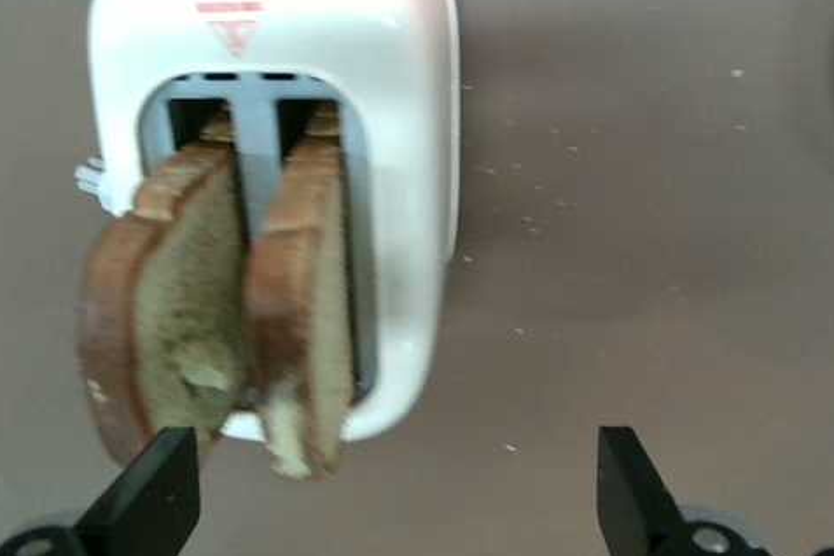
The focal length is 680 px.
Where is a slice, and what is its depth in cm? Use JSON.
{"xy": [299, 319], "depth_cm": 21.3}
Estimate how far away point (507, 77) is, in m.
0.40
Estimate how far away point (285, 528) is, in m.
0.53
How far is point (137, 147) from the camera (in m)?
0.25
